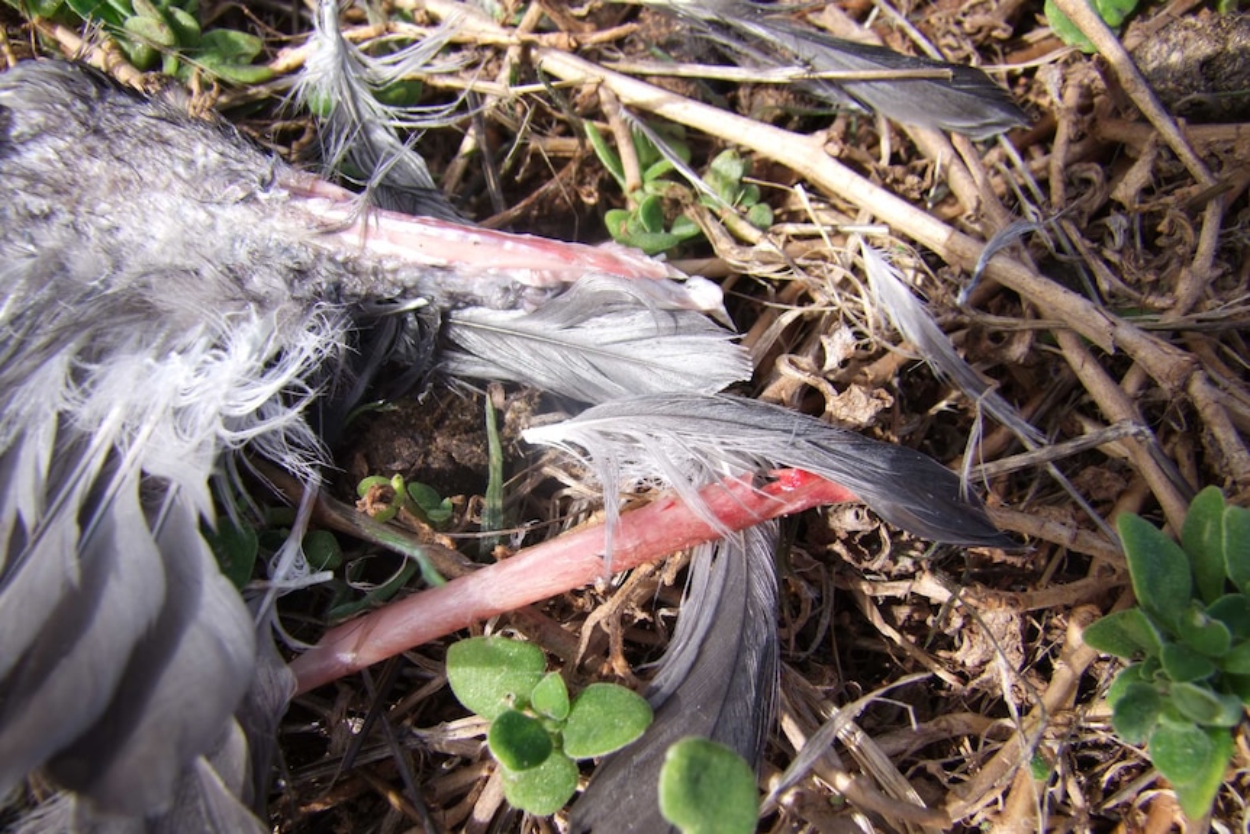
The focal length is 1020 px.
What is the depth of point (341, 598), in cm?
11.0
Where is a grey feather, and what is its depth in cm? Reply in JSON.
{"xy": [763, 447], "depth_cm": 10.5}
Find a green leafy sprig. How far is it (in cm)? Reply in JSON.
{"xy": [540, 718], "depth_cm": 9.7}
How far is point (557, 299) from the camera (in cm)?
11.6
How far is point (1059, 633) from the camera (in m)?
0.111
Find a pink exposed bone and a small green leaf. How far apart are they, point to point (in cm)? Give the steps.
Pink exposed bone: at (557, 569), depth: about 10.5 cm
Small green leaf: at (1156, 569), depth: about 9.1 cm
Difference in the image plane: about 5.4 cm
Depth difference = 10.5 - 9.1 = 1.4 cm
Distance = sqrt(difference in the image plane^2 + depth difference^2) = sqrt(5.4^2 + 1.4^2) = 5.6 cm
